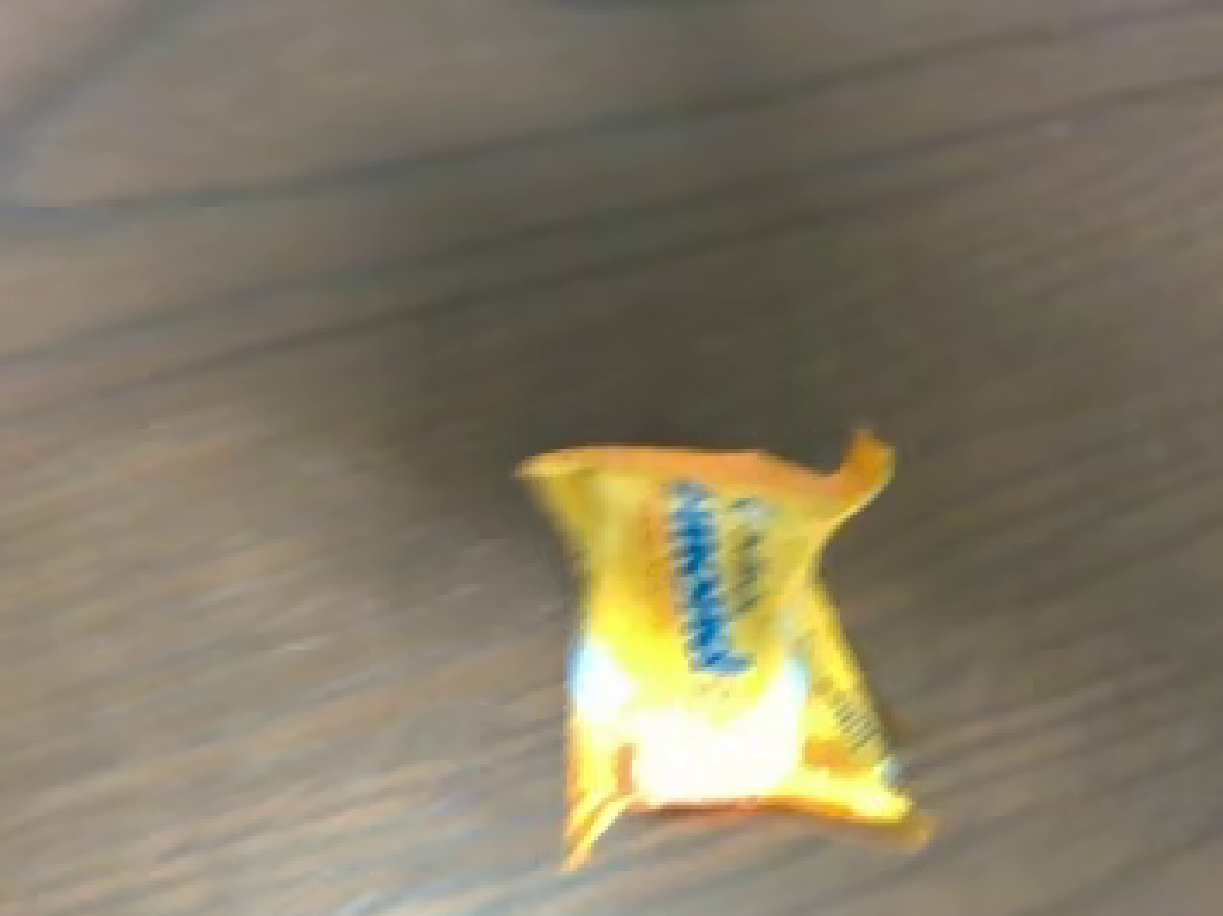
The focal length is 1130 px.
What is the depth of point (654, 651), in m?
0.183
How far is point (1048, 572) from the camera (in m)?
0.213
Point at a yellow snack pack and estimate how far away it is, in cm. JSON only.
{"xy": [716, 689], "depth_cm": 18.0}
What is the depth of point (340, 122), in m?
0.223
